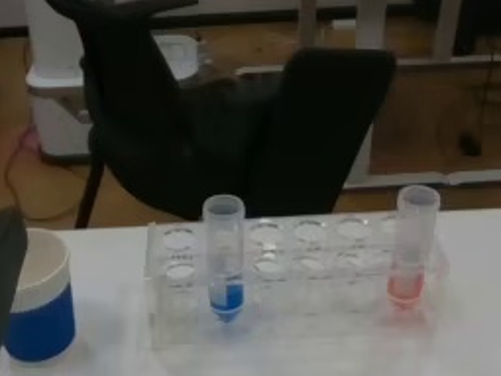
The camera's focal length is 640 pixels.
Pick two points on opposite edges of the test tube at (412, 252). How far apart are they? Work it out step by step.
Actual span ≈ 10.0 cm
Edge pixels: (406, 305), (420, 185)
Span in pixels = √((420 − 406)² + (305 − 185)²) = 121 px
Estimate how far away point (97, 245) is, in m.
0.633
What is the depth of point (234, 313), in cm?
51.5
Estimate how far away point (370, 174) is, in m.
2.079
